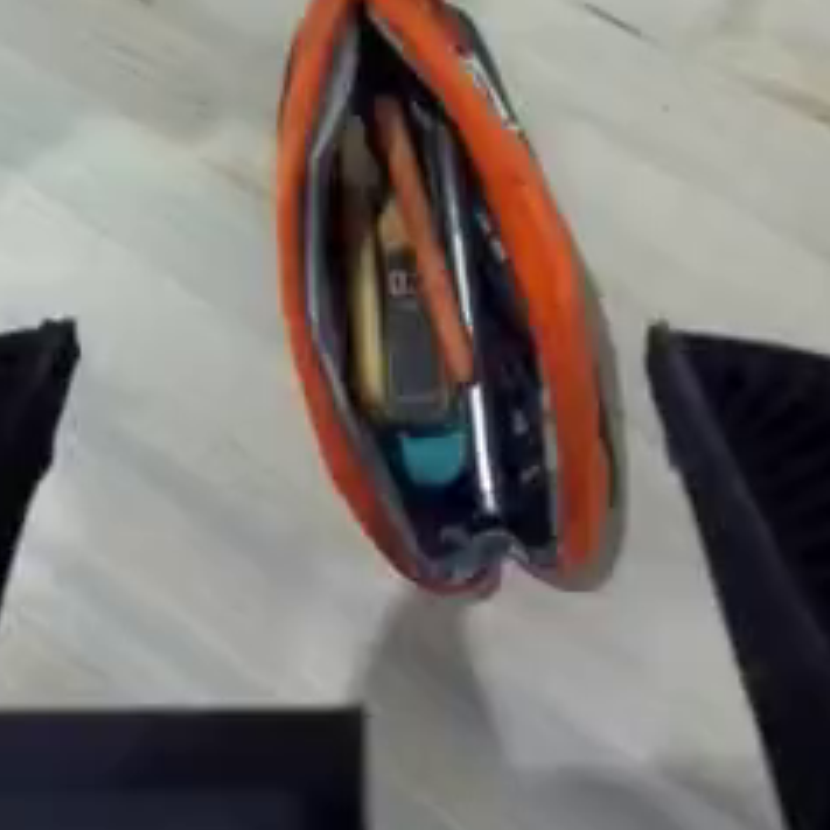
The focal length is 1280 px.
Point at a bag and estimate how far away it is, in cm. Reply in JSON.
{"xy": [446, 337], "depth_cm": 42.9}
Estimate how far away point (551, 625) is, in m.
0.44
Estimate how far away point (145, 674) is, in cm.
45.9
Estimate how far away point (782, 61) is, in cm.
48.9
